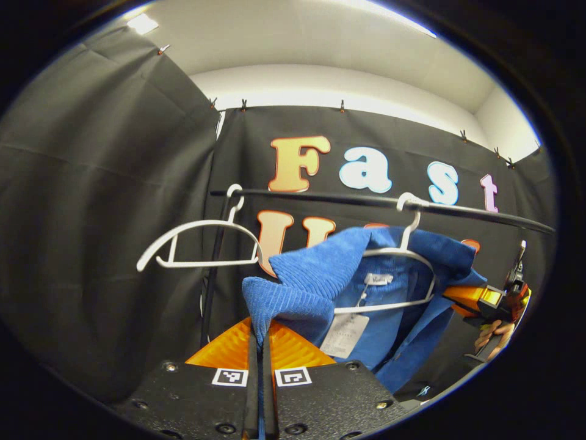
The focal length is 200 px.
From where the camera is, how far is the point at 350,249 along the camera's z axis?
0.709 ft

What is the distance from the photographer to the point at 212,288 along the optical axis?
37.9cm

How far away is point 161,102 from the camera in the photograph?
48.9 centimetres

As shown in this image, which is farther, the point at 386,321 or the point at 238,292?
the point at 238,292

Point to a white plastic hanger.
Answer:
(402, 269)

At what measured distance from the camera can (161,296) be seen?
1.949 feet

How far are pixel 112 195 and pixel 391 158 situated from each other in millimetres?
1101

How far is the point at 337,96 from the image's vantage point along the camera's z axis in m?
0.939

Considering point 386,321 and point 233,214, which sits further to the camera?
point 233,214

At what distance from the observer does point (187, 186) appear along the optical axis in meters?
0.724

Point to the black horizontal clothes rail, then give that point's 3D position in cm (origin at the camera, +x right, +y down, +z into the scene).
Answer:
(336, 198), at (7.3, -3.9, 31.8)

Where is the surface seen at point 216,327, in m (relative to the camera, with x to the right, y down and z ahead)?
(-0.388, 0.666, 0.843)

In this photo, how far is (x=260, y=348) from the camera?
0.090 metres

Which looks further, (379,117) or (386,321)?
(379,117)

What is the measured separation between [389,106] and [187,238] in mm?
1382

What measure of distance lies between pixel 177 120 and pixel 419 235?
2.991ft

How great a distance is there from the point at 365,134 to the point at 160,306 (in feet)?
4.239

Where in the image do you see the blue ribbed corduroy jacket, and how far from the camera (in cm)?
(361,287), 25.1 cm

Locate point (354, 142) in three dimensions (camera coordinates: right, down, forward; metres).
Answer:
(0.313, -0.422, 0.847)

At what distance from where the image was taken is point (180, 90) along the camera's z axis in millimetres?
571
